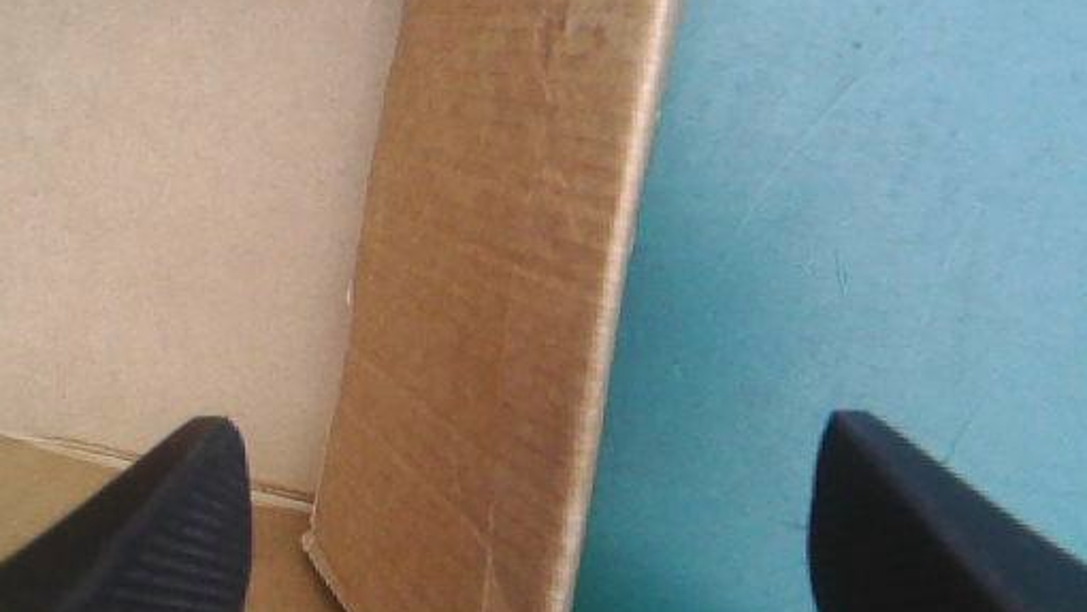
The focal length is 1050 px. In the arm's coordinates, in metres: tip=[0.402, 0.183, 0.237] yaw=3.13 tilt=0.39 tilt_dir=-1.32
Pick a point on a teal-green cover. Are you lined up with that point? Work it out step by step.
Teal-green cover: at (917, 71)
Going straight down, the gripper lands at: (538, 444)
Error right in the image ~ 0.081 m
Error up in the image ~ 0.071 m
Image right, in the arm's axes = (cos(yaw), sin(yaw)) = (cos(3.13), sin(3.13)) = (-1.000, 0.012)
Image up, in the arm's axes = (-sin(yaw), cos(yaw)) = (-0.012, -1.000)
Move = error right * image right + error up * image up = 0.081 * (-1.000, 0.012) + 0.071 * (-0.012, -1.000) = (-0.082, -0.070) m
Target = tip + move = (0.402, 0.183) + (-0.082, -0.070) = (0.320, 0.113) m
Length of the move = sqrt((-0.082)**2 + (-0.070)**2) = 0.108 m
Lined up (within 0.02 m)? 0.108 >= 0.02, so no
